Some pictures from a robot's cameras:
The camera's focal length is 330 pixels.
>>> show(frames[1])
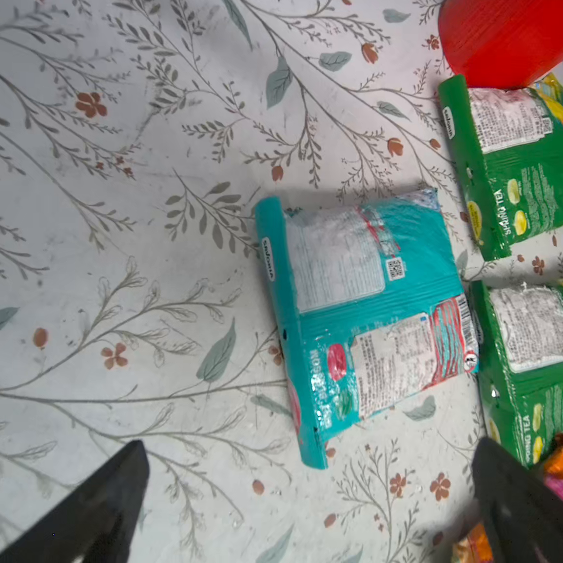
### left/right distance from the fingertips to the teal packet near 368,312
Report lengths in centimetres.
3.7 cm right

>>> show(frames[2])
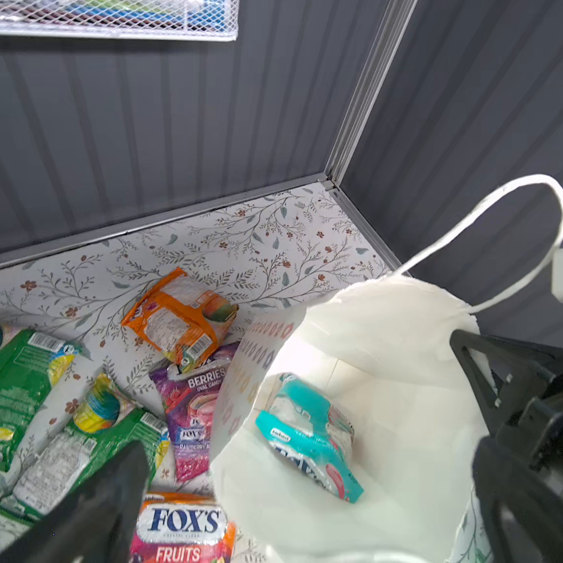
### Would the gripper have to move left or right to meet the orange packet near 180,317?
left

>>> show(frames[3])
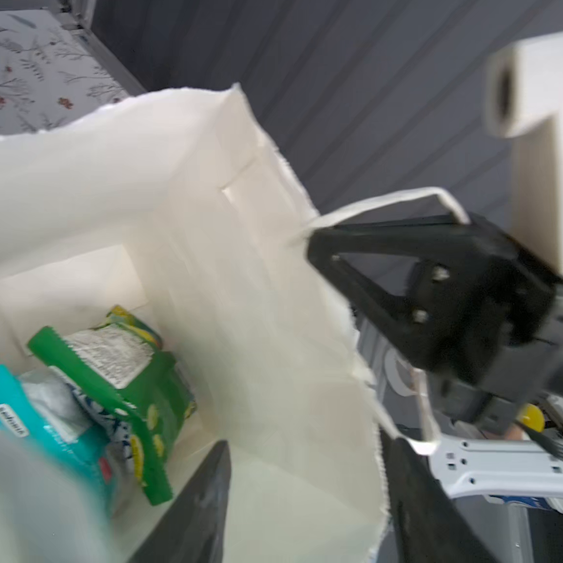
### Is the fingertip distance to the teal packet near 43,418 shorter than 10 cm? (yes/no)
no

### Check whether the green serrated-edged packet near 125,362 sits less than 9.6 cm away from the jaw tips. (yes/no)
no

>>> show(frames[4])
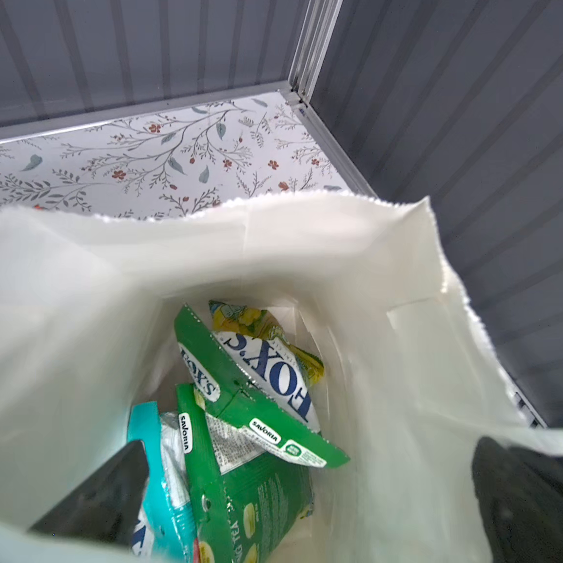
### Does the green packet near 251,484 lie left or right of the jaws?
left

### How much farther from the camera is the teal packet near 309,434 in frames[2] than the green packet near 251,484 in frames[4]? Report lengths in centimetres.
11.7 cm

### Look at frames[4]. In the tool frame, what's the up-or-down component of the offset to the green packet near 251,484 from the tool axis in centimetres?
14.2 cm down

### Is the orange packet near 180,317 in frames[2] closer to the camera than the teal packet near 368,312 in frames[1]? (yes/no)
no

